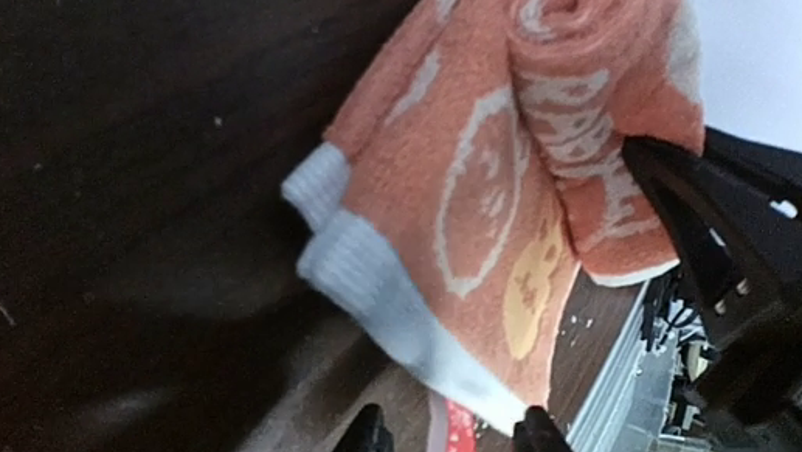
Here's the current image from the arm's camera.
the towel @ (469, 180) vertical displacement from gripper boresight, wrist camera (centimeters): 4 up
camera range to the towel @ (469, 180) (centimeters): 11
